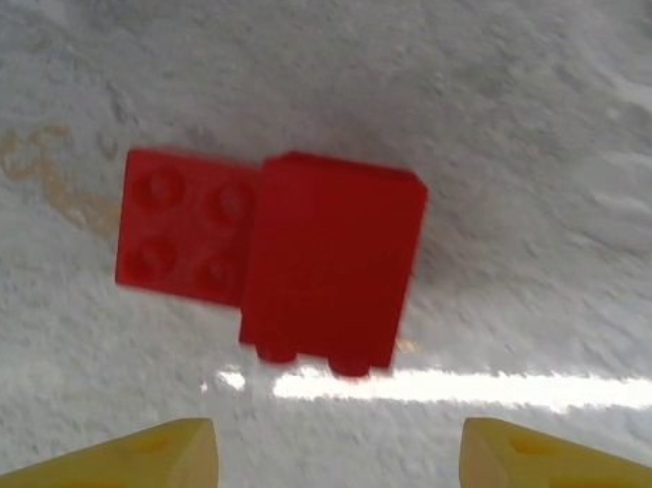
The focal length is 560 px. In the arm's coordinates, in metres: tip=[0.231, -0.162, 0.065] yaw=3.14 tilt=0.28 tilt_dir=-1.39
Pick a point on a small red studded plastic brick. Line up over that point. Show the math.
Small red studded plastic brick: pixel (188, 207)
Where the gripper would land: (342, 392)
Offset right in the image ≈ -0.033 m
Offset up in the image ≈ 0.038 m
Image right, in the arm's axes = (cos(yaw), sin(yaw)) = (cos(3.14), sin(3.14)) = (-1.000, 0.002)
Image up, in the arm's axes = (-sin(yaw), cos(yaw)) = (-0.002, -1.000)
Move = offset right × image right + offset up × image up = -0.033 × (-1.000, 0.002) + 0.038 × (-0.002, -1.000) = (0.033, -0.038) m
Target = tip + move = (0.231, -0.162) + (0.033, -0.038) = (0.264, -0.200) m
Distance to move = √(0.033² + (-0.038)²) = 0.050 m
Lined up before moving (within 0.02 m)? 0.050 ≥ 0.02, so no
